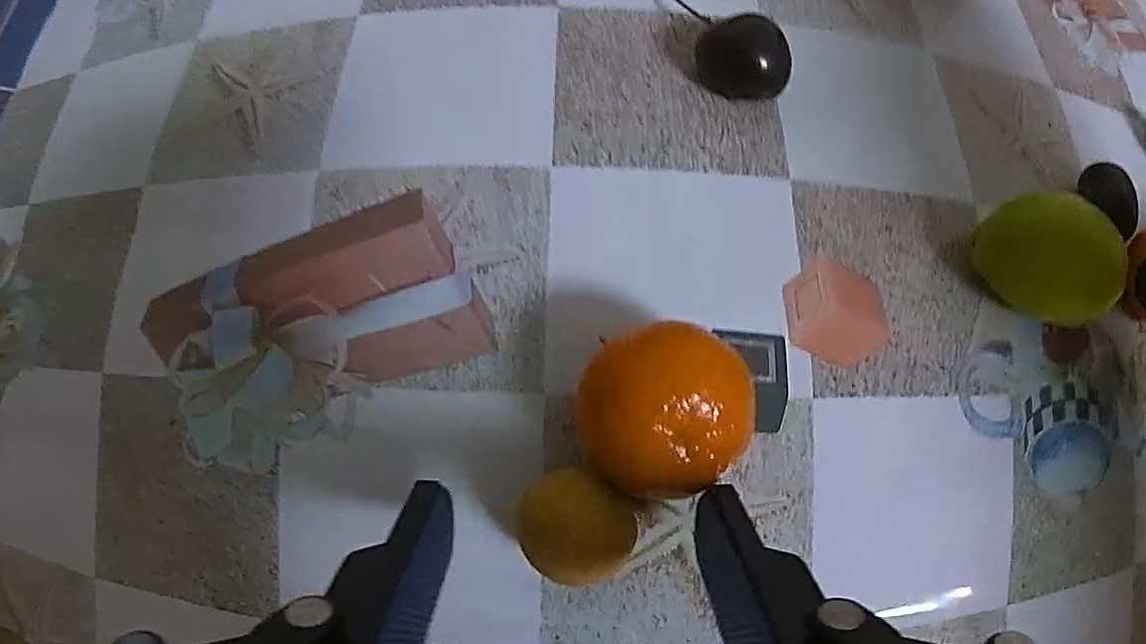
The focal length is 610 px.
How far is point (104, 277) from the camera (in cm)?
15.3
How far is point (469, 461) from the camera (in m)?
0.14
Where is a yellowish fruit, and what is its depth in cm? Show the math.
Pixel: (576, 521)
Edge pixels: (524, 492), (623, 564)
Size in pixels = sqrt((623 - 524)^2 + (564 - 492)^2) = 122 px
True size: about 2.6 cm
Depth = focal length * true size / size in pixels = 610 * 2.6 / 122 = 13.0 cm
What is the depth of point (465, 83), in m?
0.17
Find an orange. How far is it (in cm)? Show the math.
Pixel: (665, 405)
Edge pixels: (575, 408), (754, 408)
Size in pixels = 754 - 575 = 179 px
True size: about 3.7 cm
Depth = focal length * true size / size in pixels = 610 * 3.7 / 179 = 12.6 cm
